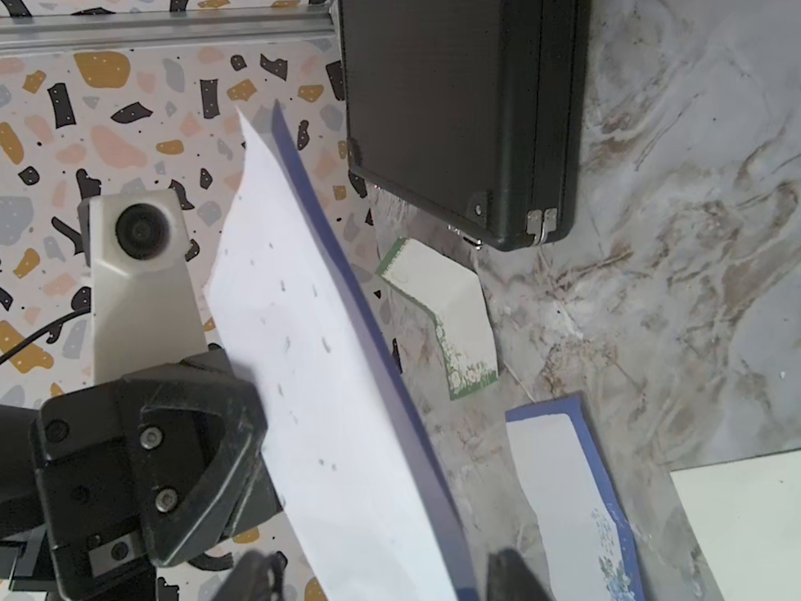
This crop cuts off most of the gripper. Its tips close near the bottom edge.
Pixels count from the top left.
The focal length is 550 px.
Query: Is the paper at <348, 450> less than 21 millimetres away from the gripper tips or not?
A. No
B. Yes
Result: A. No
